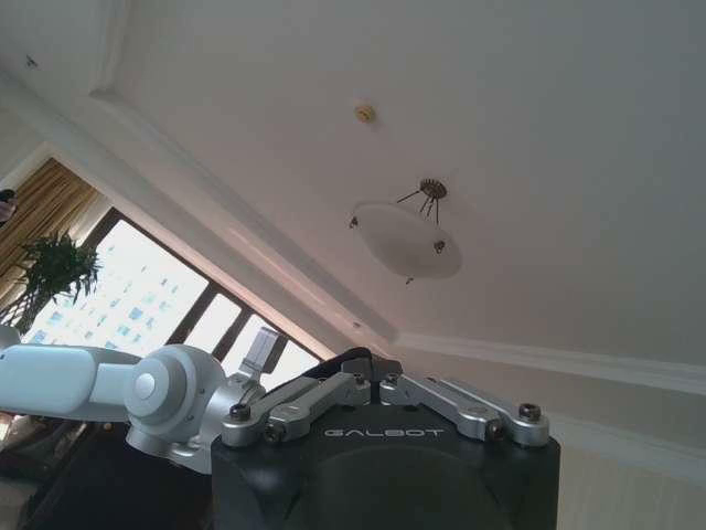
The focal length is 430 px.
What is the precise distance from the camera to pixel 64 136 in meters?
2.915

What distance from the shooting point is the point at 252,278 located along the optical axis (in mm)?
3451

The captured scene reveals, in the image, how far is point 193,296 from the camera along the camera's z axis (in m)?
3.995

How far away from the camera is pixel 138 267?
3.858m

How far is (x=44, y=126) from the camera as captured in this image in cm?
288.0

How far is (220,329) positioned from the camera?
158.93 inches

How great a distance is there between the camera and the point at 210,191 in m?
2.776

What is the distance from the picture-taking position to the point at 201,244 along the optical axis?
328.2 centimetres

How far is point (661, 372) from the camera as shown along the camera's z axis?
6.638 feet
